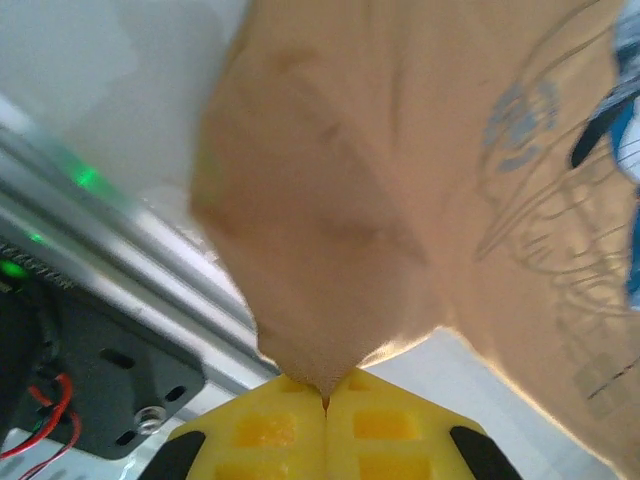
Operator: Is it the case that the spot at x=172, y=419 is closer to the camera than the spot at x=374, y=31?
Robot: No
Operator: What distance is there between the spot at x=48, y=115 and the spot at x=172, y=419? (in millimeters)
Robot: 161 mm
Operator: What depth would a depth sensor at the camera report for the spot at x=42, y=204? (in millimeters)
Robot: 145 mm
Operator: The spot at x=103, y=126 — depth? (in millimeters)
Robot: 141 mm
